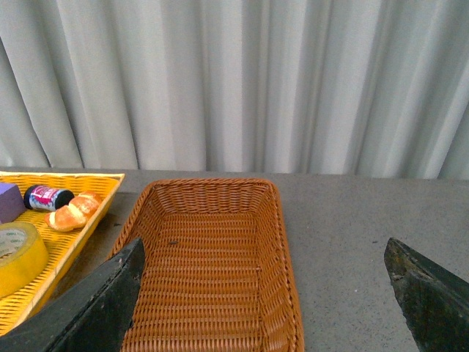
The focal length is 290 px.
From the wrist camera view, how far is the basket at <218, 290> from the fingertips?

33.5 centimetres

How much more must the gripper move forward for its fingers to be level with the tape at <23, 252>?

22.6 centimetres

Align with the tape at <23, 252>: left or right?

Left

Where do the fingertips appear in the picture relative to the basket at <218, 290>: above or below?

Above

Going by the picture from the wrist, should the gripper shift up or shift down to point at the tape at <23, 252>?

Down

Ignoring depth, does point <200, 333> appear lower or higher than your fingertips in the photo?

Lower

